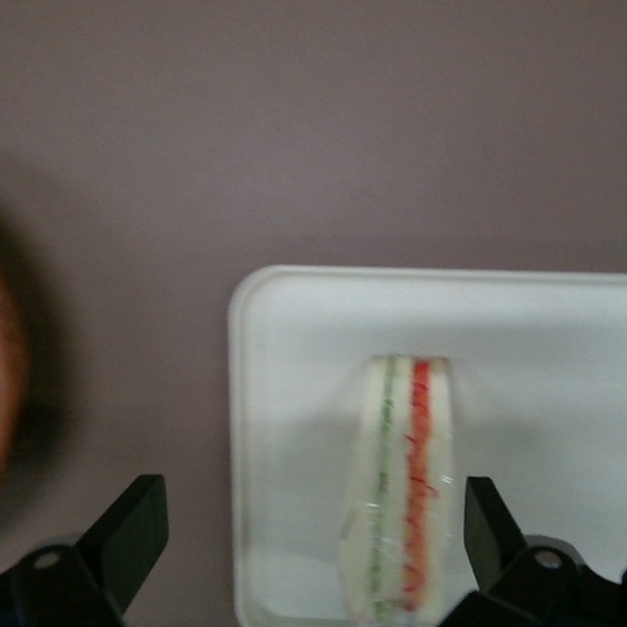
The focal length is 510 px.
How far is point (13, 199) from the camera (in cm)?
32.6
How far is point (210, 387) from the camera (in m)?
0.337
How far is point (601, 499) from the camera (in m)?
0.330
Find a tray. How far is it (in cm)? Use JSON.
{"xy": [615, 392], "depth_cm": 31.9}
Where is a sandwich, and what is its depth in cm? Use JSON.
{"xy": [399, 490], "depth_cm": 28.7}
